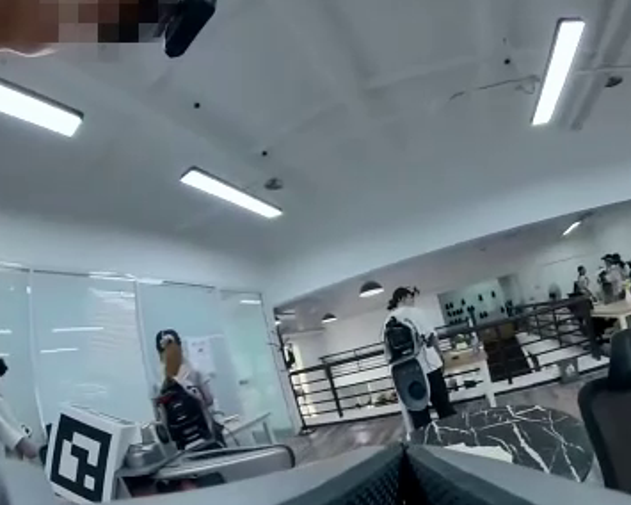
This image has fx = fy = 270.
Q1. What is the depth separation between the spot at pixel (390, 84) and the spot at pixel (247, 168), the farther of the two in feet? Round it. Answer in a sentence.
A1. Relative to the spot at pixel (390, 84), the spot at pixel (247, 168) is further back by 3ft.

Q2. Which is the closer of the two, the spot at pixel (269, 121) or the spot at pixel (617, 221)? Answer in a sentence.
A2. Between the spot at pixel (269, 121) and the spot at pixel (617, 221), the one closer to the camera is the spot at pixel (269, 121).

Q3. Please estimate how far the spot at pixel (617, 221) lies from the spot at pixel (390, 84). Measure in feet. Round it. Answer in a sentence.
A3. The distance from the spot at pixel (617, 221) to the spot at pixel (390, 84) is 22ft.

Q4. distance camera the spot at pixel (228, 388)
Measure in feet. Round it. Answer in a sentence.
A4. From the lens, the spot at pixel (228, 388) is about 12ft away.

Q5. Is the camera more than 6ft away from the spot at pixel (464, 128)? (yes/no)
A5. yes

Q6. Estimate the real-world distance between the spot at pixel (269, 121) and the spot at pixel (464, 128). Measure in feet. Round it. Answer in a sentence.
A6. Going straight from the spot at pixel (269, 121) to the spot at pixel (464, 128) covers 9ft.

